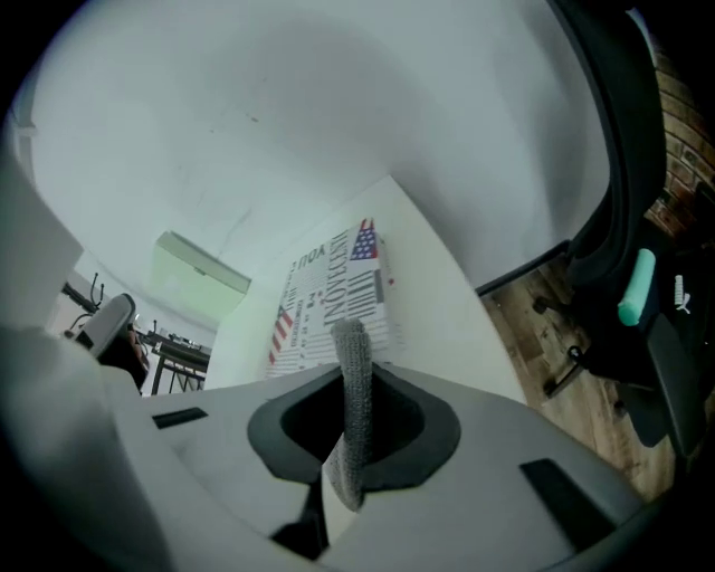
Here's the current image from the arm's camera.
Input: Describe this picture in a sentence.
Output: A wide-angle view past a pale gripper shows a printed book-like item on a white surface against a white wall, with a black office chair and a brick wall off to the right.
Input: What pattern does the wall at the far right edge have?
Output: It has a brick pattern.
Input: Would the point at pixel (356,387) be farther from the viewpoint than the spot at pixel (237,369)? Write 1 for yes and 0 for no.
Output: 0
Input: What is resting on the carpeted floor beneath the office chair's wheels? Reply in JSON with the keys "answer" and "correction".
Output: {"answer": null, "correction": "The floor under the chair isn't carpeted; it looks like wooden planks."}
Input: What depth would a depth sensor at the camera report for the book at pixel (330,304)?
Output: Around 0.171m.
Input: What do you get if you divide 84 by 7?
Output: 12
